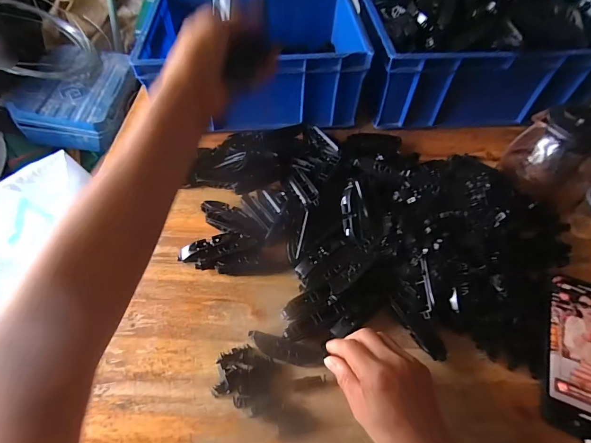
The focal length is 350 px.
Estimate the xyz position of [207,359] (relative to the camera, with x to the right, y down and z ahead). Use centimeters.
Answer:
(-9.1, 14.3, 35.4)

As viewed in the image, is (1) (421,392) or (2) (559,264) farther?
(2) (559,264)

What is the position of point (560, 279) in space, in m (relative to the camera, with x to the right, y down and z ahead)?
(0.288, 0.064, 0.403)

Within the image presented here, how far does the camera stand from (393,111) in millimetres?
576

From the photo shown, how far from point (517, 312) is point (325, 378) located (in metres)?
0.21

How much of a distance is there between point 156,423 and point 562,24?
28.84 inches

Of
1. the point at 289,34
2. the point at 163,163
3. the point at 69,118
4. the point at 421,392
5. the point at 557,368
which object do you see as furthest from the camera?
the point at 69,118

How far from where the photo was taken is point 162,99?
249 millimetres

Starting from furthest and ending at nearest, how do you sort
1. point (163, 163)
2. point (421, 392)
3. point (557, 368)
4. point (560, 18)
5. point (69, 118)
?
point (69, 118)
point (560, 18)
point (557, 368)
point (421, 392)
point (163, 163)

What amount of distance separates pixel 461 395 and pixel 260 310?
210 millimetres

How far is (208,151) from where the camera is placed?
1.677ft

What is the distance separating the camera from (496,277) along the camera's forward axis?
1.265 ft

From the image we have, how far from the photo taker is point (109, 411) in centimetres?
31.9

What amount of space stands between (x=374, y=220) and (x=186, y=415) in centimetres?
30.4

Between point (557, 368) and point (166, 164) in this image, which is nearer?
point (166, 164)

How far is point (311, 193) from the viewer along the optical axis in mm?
456

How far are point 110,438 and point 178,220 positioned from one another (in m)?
0.26

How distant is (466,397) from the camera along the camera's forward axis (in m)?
0.33

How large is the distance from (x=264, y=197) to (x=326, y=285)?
15.2 cm

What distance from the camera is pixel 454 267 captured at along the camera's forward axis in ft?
1.26

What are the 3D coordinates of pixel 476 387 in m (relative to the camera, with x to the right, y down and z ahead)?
(0.167, 0.155, 0.334)

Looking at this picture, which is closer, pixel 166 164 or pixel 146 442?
pixel 166 164

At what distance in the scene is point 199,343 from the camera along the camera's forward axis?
36.3 cm
